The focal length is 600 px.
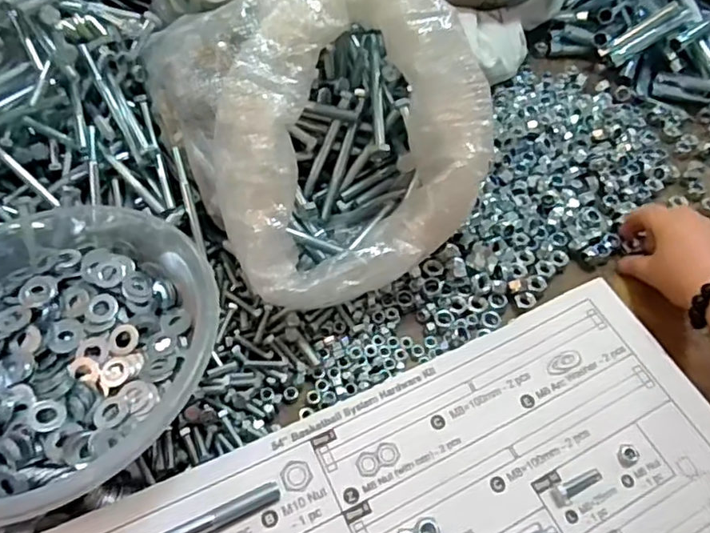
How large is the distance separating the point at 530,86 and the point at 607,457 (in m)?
0.393

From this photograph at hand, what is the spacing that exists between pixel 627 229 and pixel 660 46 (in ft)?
0.946

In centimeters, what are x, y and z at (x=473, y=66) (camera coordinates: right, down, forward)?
(8.0, -13.4, 39.4)

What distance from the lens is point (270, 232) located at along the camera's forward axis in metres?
0.381

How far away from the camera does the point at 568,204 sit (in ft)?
1.686

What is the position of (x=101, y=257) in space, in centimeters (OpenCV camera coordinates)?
(-16.9, -0.7, 41.2)

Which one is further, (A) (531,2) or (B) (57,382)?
(A) (531,2)

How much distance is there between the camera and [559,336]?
0.409 m

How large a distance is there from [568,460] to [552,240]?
0.634 ft

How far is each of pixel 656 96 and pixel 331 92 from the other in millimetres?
369

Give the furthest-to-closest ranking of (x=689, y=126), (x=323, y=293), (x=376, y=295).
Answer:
(x=689, y=126)
(x=376, y=295)
(x=323, y=293)

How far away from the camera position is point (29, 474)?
0.331m

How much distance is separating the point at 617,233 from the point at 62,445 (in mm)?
431

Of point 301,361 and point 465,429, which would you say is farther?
point 301,361

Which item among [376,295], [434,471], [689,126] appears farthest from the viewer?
[689,126]

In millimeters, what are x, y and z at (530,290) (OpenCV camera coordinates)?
(138, 18, 465)

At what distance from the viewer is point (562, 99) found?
59.2 cm

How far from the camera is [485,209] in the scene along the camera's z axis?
49.8 centimetres

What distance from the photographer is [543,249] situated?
487 mm

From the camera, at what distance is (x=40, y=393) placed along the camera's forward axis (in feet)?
1.193

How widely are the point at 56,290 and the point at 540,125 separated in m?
0.426

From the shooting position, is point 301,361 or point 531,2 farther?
point 531,2

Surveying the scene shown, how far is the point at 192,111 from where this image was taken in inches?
16.70
